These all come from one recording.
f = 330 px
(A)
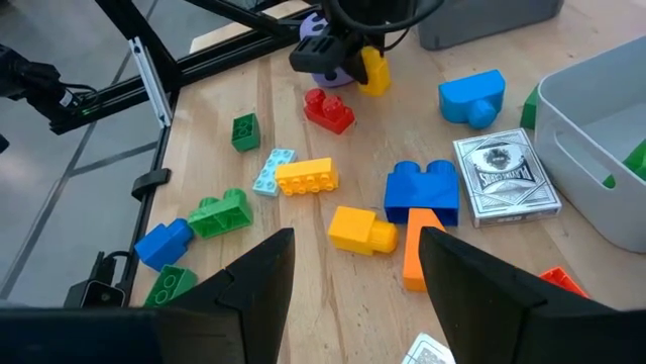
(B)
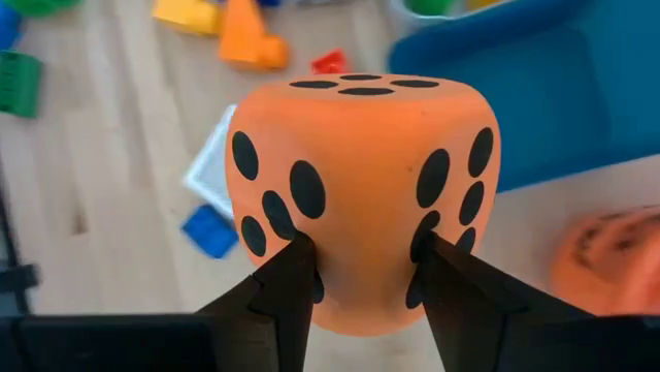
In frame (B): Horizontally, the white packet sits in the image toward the left.
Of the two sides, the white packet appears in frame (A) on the right.
